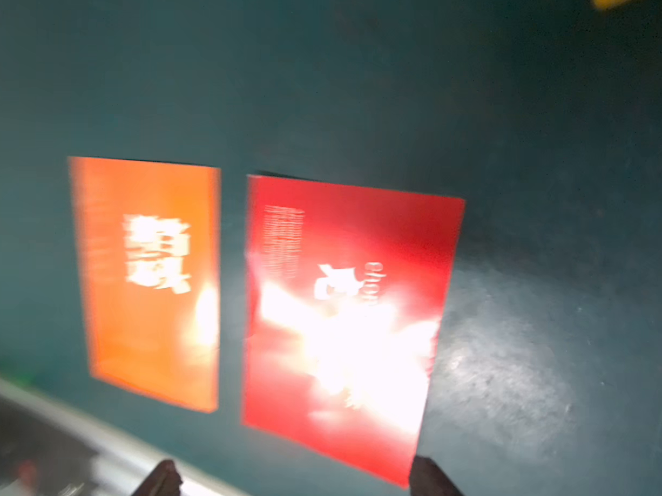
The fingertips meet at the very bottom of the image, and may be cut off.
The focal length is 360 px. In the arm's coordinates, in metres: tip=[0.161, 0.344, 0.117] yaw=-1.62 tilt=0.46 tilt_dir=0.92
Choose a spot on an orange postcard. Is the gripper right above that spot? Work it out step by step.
Orange postcard: at (143, 206)
Where the gripper would land: (362, 337)
Gap right in the picture: about -0.139 m
Gap up in the picture: about 0.062 m
Picture right, in the arm's axes = (cos(yaw), sin(yaw)) = (cos(-1.62), sin(-1.62)) = (-0.049, -0.999)
Picture up, in the arm's axes = (-sin(yaw), cos(yaw)) = (0.999, -0.049)
Move = gap right * picture right + gap up * picture up = -0.139 * (-0.049, -0.999) + 0.062 * (0.999, -0.049) = (0.069, 0.136) m
New position = tip + move = (0.161, 0.344) + (0.069, 0.136) = (0.230, 0.480) m
Distance to move = sqrt(0.069^2 + 0.136^2) = 0.153 m
Lined up (within 0.02 m)? 0.153 >= 0.02, so no
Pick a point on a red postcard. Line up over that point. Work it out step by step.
Red postcard: at (348, 249)
Where the gripper would land: (362, 337)
Gap right in the picture: about -0.009 m
Gap up in the picture: about 0.045 m
Picture right, in the arm's axes = (cos(yaw), sin(yaw)) = (cos(-1.62), sin(-1.62)) = (-0.049, -0.999)
Picture up, in the arm's axes = (-sin(yaw), cos(yaw)) = (0.999, -0.049)
Move = gap right * picture right + gap up * picture up = -0.009 * (-0.049, -0.999) + 0.045 * (0.999, -0.049) = (0.045, 0.007) m
New position = tip + move = (0.161, 0.344) + (0.045, 0.007) = (0.206, 0.351) m
Distance to move = sqrt(0.045^2 + 0.007^2) = 0.046 m
Lined up to begin with (within 0.02 m)? 0.046 >= 0.02, so no
